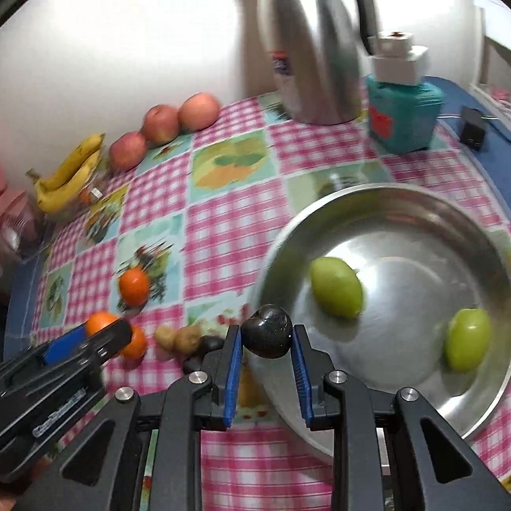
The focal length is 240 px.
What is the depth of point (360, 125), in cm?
27.0
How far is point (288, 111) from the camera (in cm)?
30.1
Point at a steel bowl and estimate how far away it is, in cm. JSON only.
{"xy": [423, 261], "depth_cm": 18.3}
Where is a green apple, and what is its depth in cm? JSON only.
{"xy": [462, 323], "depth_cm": 12.8}
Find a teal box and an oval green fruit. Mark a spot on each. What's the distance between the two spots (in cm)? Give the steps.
Teal box: at (403, 114), depth: about 18.1 cm
Oval green fruit: at (338, 291), depth: about 16.5 cm
Offset across the image: about 20.0 cm
Depth offset = 18.1 - 16.5 = 1.6 cm
Total distance = sqrt(offset across the image^2 + depth offset^2) = sqrt(20.0^2 + 1.6^2) = 20.1 cm
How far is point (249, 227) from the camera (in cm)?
24.6
